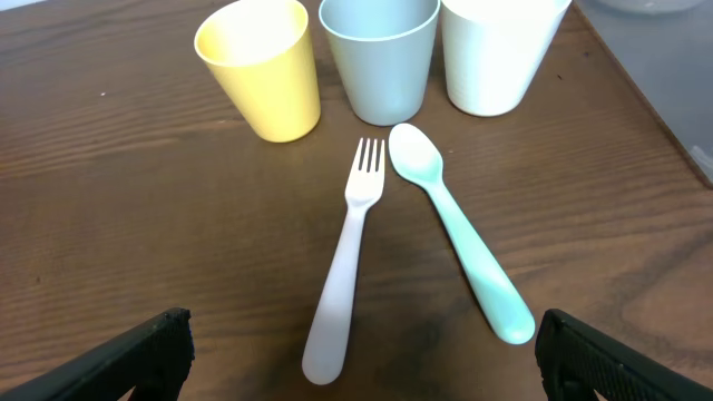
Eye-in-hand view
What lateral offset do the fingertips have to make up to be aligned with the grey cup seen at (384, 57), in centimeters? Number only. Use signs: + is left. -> -1.6
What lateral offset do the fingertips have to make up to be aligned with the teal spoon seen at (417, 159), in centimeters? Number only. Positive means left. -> -4.0
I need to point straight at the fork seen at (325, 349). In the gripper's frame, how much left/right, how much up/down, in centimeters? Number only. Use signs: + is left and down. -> [+1.8, +8.5]
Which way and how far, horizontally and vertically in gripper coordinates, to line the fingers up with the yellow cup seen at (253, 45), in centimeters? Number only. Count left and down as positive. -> [+7.9, -5.9]
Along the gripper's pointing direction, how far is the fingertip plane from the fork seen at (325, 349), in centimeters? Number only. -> 6.9
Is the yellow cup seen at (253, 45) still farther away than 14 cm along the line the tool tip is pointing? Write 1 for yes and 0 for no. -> 1
